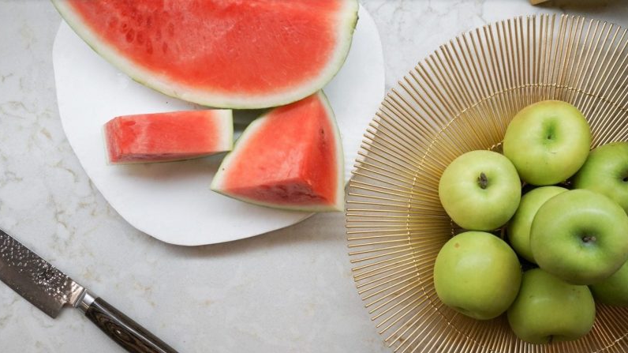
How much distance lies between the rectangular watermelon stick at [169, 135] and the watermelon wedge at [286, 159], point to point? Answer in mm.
123

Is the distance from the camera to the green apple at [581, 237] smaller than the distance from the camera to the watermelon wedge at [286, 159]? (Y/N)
Y.

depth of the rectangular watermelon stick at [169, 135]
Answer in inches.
30.4

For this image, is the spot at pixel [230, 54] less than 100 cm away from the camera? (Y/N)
Y.

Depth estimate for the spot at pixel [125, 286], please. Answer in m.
0.824

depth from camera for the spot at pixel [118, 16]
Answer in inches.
30.6

